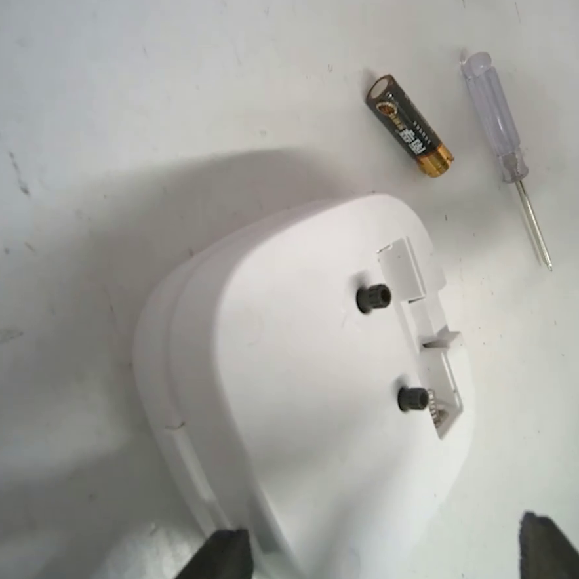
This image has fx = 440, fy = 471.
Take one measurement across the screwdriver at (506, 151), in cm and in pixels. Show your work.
True size ~ 15.1 cm
Opposite edges: (473, 54), (545, 264)
Size in the image = sqrt((545 - 473)**2 + (264 - 54)**2) = 222 px
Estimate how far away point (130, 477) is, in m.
0.104
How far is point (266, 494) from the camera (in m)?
0.092
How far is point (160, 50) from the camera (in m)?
0.122
